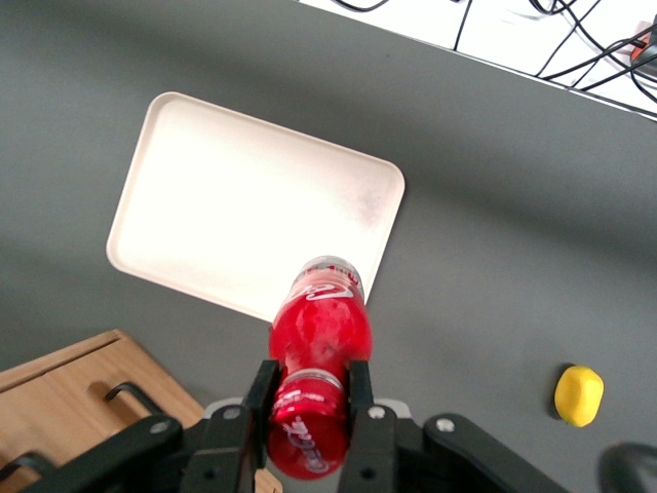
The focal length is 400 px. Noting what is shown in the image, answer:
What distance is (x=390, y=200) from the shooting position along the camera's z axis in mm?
562

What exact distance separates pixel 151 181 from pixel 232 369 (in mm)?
297

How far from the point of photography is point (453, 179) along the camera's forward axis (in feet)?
1.840

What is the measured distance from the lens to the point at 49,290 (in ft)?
1.892

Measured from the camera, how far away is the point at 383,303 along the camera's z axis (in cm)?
57.0

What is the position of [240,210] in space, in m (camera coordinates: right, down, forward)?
(-0.133, -0.053, 0.567)

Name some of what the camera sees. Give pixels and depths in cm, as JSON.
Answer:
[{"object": "coke bottle", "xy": [320, 329], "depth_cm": 15.9}]

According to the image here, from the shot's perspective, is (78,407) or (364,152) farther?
(364,152)

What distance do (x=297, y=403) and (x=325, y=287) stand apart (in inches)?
3.18

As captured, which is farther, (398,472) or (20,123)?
(20,123)

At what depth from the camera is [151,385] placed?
0.525 m

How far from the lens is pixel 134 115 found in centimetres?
56.4

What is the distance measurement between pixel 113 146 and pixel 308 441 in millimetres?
584

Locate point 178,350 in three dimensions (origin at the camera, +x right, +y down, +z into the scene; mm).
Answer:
(-227, 152, 577)

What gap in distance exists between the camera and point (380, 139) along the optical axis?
56.1 cm

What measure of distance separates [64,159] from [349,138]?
16.32 inches

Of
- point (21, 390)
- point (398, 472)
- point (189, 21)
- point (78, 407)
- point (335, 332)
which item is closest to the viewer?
point (398, 472)

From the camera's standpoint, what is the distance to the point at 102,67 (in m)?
0.562
